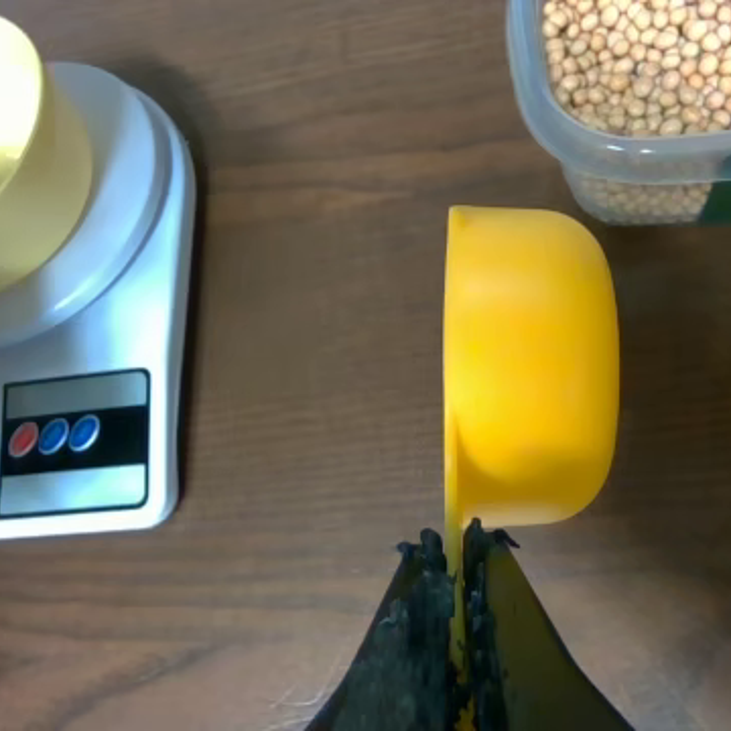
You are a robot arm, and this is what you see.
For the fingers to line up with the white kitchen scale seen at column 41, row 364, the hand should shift 0.17 m left.
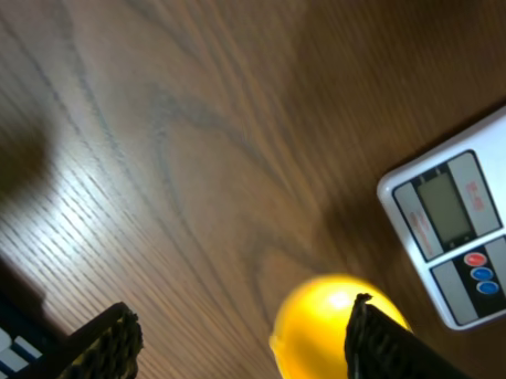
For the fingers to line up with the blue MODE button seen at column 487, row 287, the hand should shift 0.18 m right.
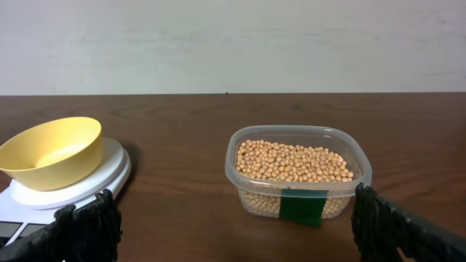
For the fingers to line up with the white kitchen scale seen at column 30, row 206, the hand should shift 0.25 m left.
